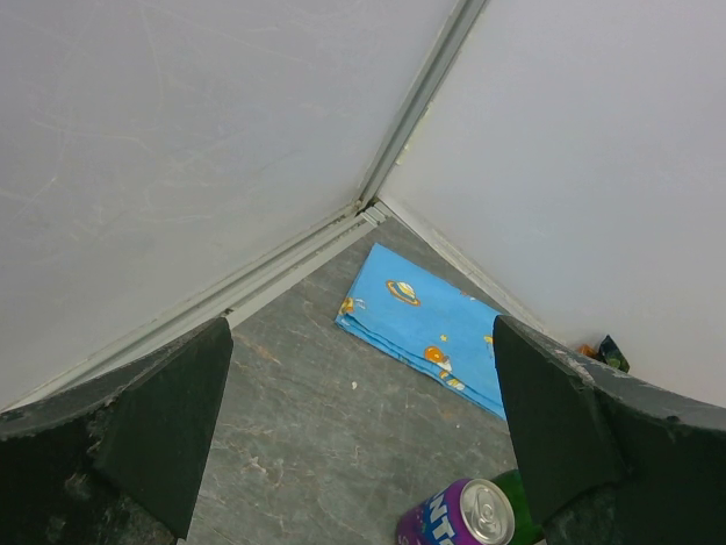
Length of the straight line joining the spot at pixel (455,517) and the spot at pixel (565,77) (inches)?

Approx. 22 inches

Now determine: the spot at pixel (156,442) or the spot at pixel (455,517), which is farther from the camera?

The spot at pixel (455,517)

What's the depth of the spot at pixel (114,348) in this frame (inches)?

Approx. 19 inches

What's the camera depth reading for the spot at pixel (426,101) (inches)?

Approx. 28 inches

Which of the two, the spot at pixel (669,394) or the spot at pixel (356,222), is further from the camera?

The spot at pixel (356,222)

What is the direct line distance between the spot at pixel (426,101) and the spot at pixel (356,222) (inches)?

Approx. 9 inches

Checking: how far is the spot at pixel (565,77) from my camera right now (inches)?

Approx. 23 inches

